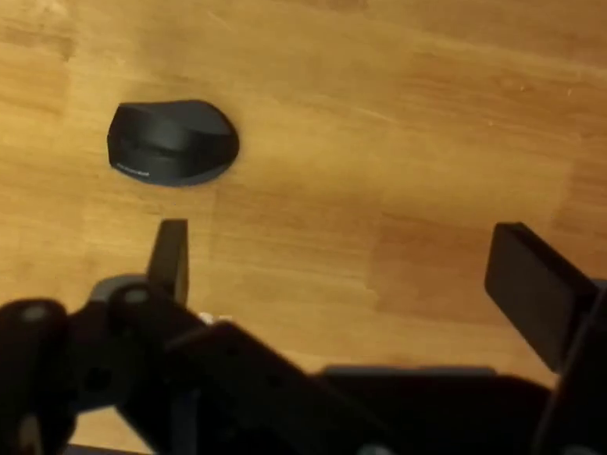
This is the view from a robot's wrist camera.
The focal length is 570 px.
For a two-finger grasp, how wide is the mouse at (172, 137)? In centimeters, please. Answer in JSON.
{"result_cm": 6.5}

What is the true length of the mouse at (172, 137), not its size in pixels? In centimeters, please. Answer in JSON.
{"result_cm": 10.1}

